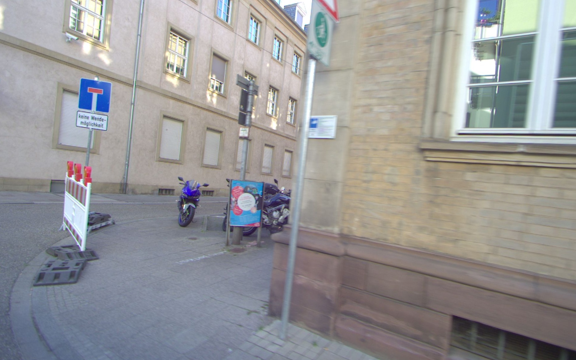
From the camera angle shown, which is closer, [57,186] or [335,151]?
[335,151]

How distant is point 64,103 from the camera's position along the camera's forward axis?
38.9 feet

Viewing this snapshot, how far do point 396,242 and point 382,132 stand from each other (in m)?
0.94

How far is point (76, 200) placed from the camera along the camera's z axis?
5.19m

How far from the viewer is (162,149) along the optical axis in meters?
15.4

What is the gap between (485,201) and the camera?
2.32 metres

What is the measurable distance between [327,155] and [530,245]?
168cm

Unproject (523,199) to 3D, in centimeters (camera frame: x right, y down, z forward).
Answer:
(170, 14, 222)

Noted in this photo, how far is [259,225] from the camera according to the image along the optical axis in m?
6.05

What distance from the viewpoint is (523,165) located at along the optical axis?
2.21 meters

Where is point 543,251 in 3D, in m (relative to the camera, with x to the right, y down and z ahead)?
(1.77, 0.48, 2.12)

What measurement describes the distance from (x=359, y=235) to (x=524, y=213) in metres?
1.23

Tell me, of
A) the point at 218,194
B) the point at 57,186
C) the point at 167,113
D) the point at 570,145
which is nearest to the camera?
the point at 570,145

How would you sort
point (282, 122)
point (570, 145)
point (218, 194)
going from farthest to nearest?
1. point (282, 122)
2. point (218, 194)
3. point (570, 145)

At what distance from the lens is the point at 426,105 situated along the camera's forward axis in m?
2.59

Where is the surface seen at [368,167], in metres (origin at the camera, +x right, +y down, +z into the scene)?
(0.73, -0.10, 2.82)

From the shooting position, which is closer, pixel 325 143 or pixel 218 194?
pixel 325 143

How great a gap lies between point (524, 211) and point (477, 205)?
0.29 m

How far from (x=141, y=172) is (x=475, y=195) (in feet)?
47.9

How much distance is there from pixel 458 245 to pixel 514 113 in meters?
1.53

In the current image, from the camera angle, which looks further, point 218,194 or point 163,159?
point 218,194

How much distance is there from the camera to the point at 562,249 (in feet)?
6.82

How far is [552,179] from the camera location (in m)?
2.13
